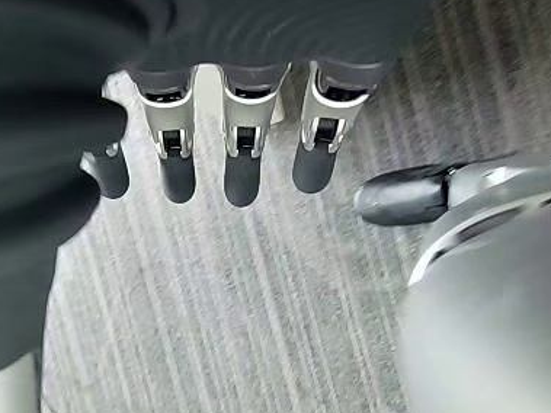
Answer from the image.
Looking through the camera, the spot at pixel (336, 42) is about 92 mm away.
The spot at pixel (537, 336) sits 172 mm from the camera.
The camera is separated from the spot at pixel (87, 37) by 51 mm.
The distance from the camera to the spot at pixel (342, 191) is 649 mm.
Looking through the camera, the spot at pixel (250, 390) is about 689 mm away.
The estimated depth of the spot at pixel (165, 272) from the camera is 736 mm.
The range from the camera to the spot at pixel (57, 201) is 55 mm.
